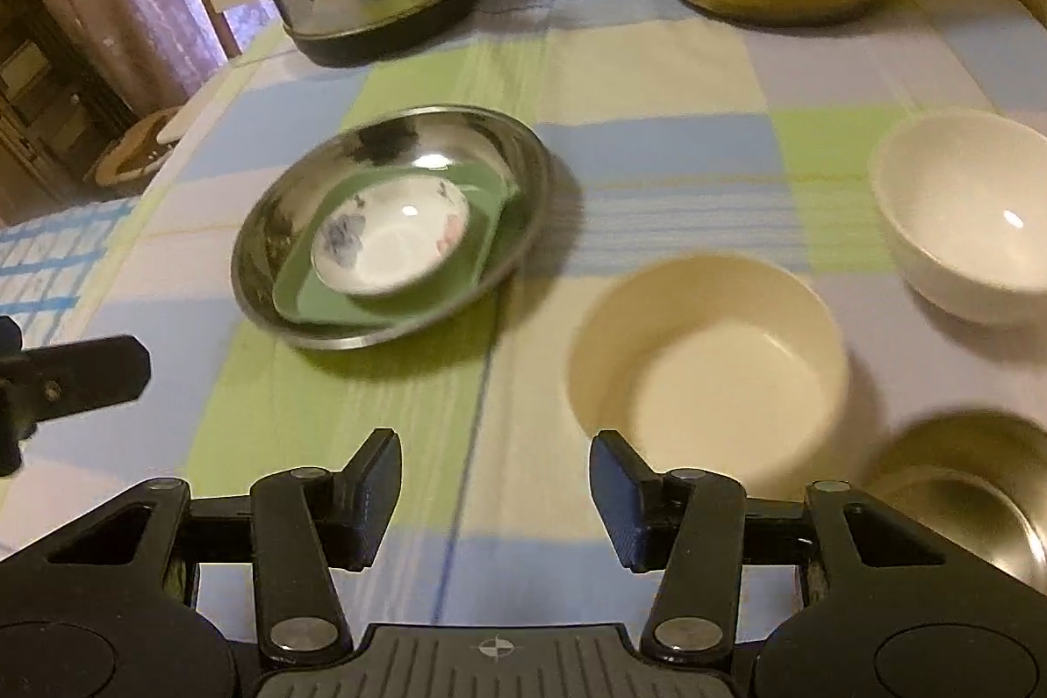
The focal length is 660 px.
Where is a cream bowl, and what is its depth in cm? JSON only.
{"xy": [991, 221], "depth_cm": 25.9}
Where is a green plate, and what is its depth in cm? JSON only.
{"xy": [304, 300], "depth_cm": 40.2}
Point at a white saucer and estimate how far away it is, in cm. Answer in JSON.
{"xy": [397, 229], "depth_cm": 42.0}
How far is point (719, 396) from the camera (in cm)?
28.3
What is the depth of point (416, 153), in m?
0.449
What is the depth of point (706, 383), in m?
0.290
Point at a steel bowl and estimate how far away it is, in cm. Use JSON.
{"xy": [431, 138], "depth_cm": 44.5}
